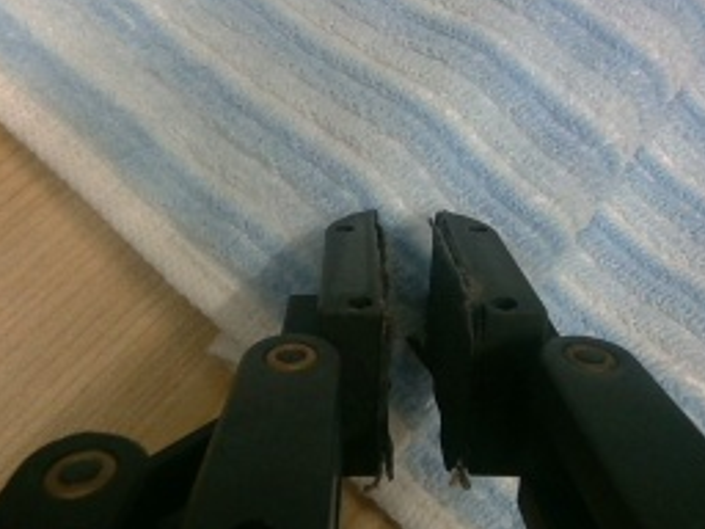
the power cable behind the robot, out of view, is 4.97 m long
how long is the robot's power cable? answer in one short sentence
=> the power cable is 4.97 m long.
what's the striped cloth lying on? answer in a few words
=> a wooden surface
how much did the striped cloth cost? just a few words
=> can't tell from the photo
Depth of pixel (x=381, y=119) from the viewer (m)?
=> Roughly 0.103 metres.
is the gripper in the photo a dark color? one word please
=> yes
